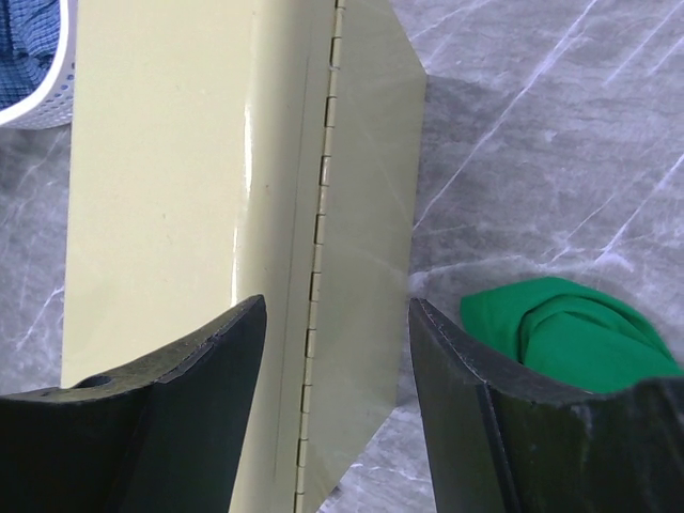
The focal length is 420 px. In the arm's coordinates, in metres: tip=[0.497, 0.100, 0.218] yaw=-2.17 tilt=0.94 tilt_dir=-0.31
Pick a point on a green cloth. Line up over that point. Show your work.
Green cloth: at (566, 330)
Where the gripper would land: (437, 280)
Gap right in the picture ≈ 0.088 m
Gap up in the picture ≈ -0.028 m
Picture right, in the arm's axes = (cos(yaw), sin(yaw)) = (cos(-2.17), sin(-2.17)) = (-0.564, -0.826)
Picture up, in the arm's axes = (-sin(yaw), cos(yaw)) = (0.826, -0.564)
Move = gap right * picture right + gap up * picture up = 0.088 * (-0.564, -0.826) + (-0.028) * (0.826, -0.564) = (-0.073, -0.057) m
Target = tip + move = (0.497, 0.100) + (-0.073, -0.057) = (0.424, 0.043) m
Distance to move = sqrt((-0.073)^2 + (-0.057)^2) = 0.093 m
Lined up before the move (within 0.02 m)? 0.093 >= 0.02, so no
